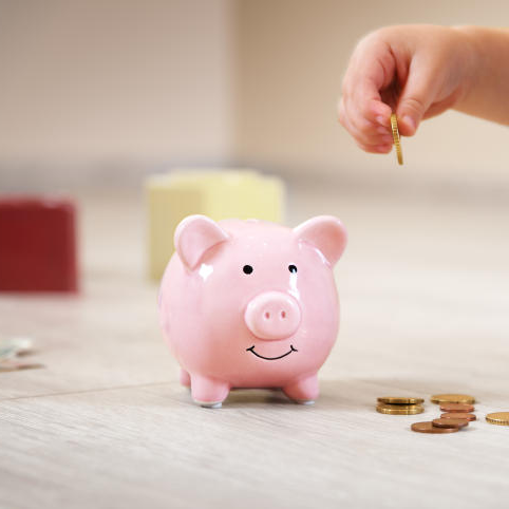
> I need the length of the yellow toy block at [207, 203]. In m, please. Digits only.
0.099
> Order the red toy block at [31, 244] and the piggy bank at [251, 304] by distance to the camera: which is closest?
piggy bank
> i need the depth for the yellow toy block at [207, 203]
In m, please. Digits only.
1.201
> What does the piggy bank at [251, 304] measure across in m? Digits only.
0.094
